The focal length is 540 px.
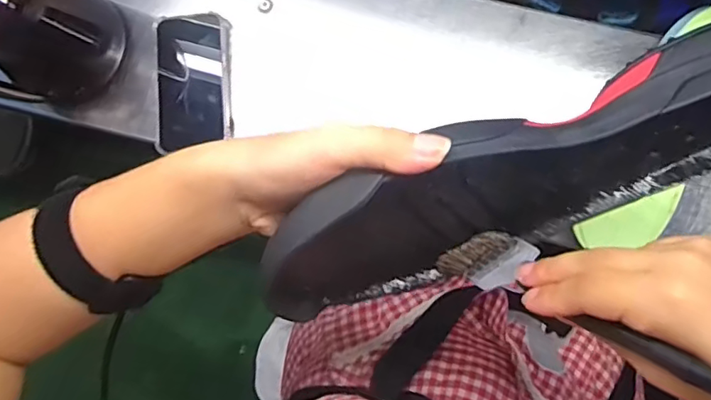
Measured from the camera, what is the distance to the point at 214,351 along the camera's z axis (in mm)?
1159

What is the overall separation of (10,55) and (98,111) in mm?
93

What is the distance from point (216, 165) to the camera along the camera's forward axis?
0.898 feet

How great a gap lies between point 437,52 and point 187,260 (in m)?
0.365

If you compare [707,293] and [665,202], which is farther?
[665,202]

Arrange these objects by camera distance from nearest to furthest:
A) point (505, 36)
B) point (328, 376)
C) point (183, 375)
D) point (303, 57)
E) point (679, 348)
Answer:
point (679, 348) → point (328, 376) → point (505, 36) → point (303, 57) → point (183, 375)

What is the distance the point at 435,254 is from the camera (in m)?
0.327

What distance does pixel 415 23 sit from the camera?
0.574 meters

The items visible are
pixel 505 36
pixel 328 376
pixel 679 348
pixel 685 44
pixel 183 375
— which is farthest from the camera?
pixel 183 375

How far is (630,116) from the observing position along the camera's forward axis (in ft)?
0.815

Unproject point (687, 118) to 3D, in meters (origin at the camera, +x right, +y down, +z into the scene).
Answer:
(0.190, -0.046, 0.281)

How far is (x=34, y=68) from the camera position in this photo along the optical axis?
24.45 inches

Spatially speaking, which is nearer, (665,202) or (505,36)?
(665,202)

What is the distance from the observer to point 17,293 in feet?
1.010

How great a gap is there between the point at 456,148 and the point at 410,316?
0.873ft

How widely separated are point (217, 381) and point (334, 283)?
0.923 meters

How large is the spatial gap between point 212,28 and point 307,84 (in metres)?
0.119

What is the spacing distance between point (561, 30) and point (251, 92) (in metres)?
0.344

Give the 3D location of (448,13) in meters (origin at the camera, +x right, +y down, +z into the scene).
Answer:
(0.102, -0.203, 0.566)

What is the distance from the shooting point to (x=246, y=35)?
0.617m

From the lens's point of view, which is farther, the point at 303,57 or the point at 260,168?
the point at 303,57

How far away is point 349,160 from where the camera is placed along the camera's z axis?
0.240 metres

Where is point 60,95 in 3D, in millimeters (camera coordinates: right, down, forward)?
(-309, -116, 634)
